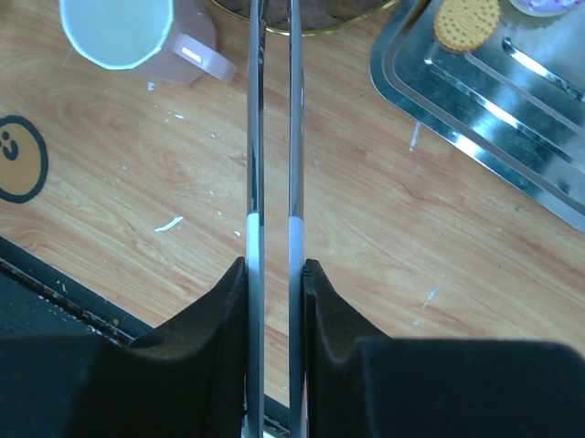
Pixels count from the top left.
### Compare the depth of the point at (419, 136) and the point at (6, 210); which is closer to the camera?
Of the two, the point at (419, 136) and the point at (6, 210), the one nearest the camera is the point at (419, 136).

### Compare the depth of the point at (506, 230) and the point at (5, 172); which is closer to the camera?
Of the two, the point at (506, 230) and the point at (5, 172), the one nearest the camera is the point at (506, 230).

### Compare the depth of the point at (472, 298) and the point at (84, 247); which is closer to the camera?
Of the two, the point at (472, 298) and the point at (84, 247), the one nearest the camera is the point at (472, 298).

### Estimate the camera's range to the point at (271, 150).
The photo places the point at (271, 150) at a depth of 0.367 metres.

### Tell me how far it is between the point at (6, 210) and the point at (419, 136).
Measured point to point, the point at (6, 210) and the point at (419, 136) are 0.437 metres apart.

### How far are the point at (472, 298) and the point at (5, 172) from each other?
The 3D distance between the point at (472, 298) and the point at (5, 172) comes to 0.491 metres.

